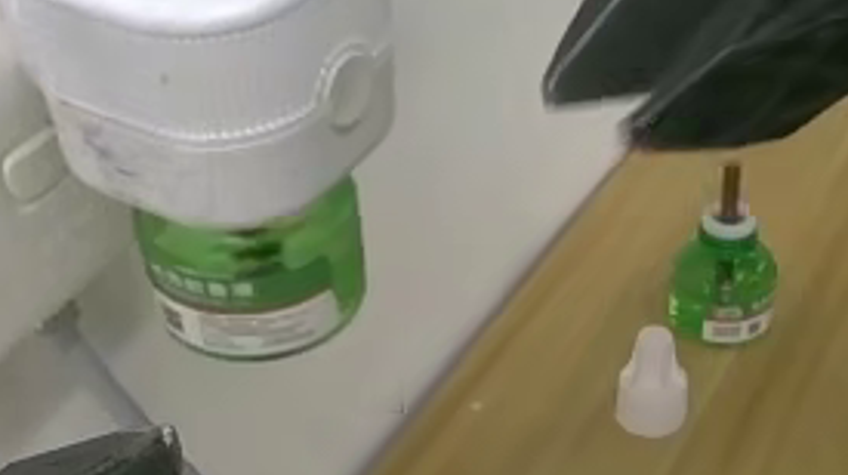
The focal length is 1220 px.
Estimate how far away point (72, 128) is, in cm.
21.0
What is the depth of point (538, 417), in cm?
48.8
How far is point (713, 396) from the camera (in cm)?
49.3
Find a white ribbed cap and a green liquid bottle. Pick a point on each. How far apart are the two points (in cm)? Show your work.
White ribbed cap: at (649, 408), depth ≈ 46.8 cm
Green liquid bottle: at (266, 288), depth ≈ 22.4 cm
Difference across the image ≈ 10.5 cm
Depth difference = 46.8 − 22.4 = 24.4 cm
Total distance = √(difference across the image² + depth difference²) = √(10.5² + 24.4²) = 26.6 cm
